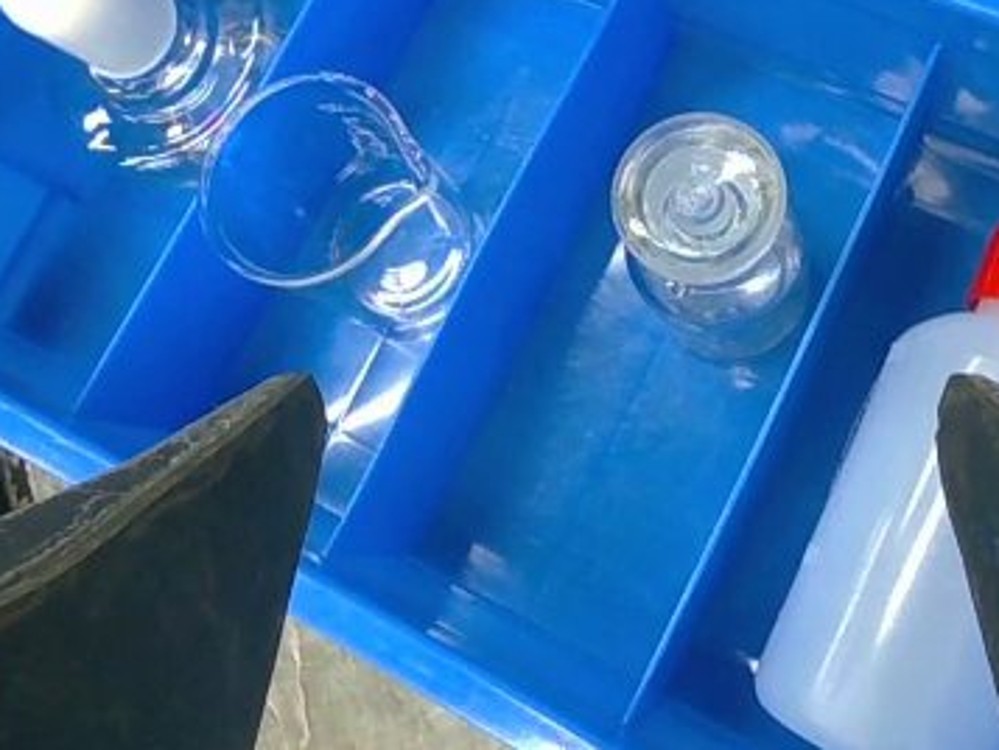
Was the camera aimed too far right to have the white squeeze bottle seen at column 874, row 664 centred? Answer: no
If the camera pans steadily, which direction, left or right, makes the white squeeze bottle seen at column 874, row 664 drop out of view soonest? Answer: left
